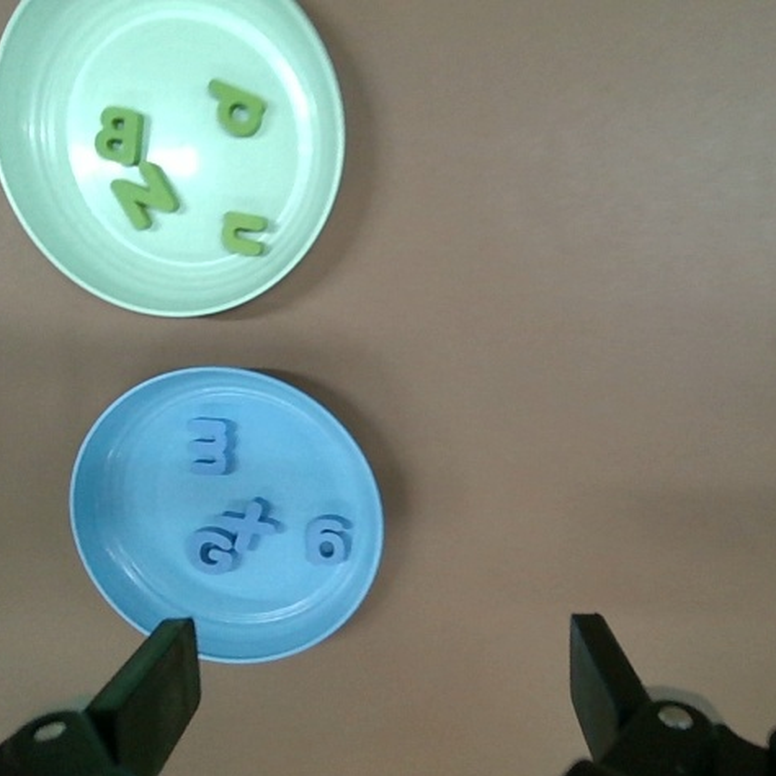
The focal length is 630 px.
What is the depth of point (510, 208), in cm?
36.9
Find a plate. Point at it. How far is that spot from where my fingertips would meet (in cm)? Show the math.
Where the fingertips would meet: at (386, 624), depth ~ 16.4 cm
Plate: at (226, 502), depth ~ 41.0 cm
Ahead = object depth - fingertip depth = 41.0 - 16.4 = 24.6 cm
Right of the fingertips ~ -12.0 cm
Down from the fingertips ~ 1.0 cm
Total distance = sqrt(ahead**2 + right**2 + down**2) = sqrt(24.6**2 + (-12.0)**2 + 1.0**2) = 27.4 cm
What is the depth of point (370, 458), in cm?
40.5
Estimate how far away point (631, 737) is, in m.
0.100
